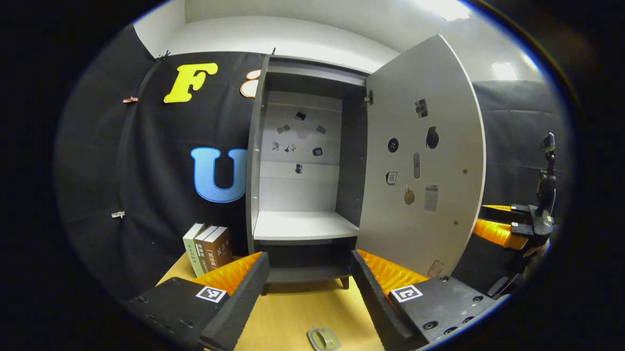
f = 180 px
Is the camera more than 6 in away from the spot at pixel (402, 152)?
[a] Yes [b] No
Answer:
[a] Yes
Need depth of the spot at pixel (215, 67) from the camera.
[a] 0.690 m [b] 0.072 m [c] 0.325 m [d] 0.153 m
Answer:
[a] 0.690 m
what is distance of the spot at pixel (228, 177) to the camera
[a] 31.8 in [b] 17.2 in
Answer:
[a] 31.8 in
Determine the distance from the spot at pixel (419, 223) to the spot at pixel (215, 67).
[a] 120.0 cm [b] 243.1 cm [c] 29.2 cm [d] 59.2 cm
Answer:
[a] 120.0 cm
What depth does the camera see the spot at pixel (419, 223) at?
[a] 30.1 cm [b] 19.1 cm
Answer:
[a] 30.1 cm
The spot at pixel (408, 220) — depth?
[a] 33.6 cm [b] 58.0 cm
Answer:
[a] 33.6 cm
